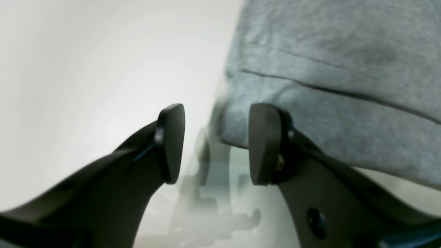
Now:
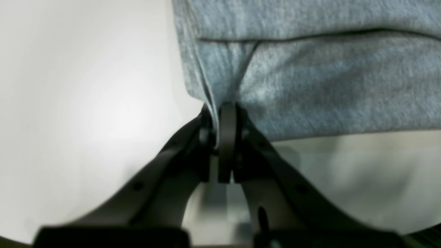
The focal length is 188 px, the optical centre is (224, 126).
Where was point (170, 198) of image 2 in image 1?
on the gripper
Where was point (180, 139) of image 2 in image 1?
on the gripper
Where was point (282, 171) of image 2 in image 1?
on the gripper
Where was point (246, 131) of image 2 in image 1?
on the gripper
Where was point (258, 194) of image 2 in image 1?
on the gripper
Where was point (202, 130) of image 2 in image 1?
on the gripper
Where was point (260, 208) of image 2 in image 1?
on the gripper
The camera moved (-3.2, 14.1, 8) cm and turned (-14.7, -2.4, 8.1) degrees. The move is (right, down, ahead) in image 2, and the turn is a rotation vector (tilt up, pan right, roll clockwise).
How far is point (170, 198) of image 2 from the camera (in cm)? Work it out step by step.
Same point in image 1: it moves with the camera, so can't triangulate
Depth by eye ≈ 7.3 cm
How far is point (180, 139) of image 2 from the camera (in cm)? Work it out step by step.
Same point in image 1: it moves with the camera, so can't triangulate
Depth by eye ≈ 8.8 cm
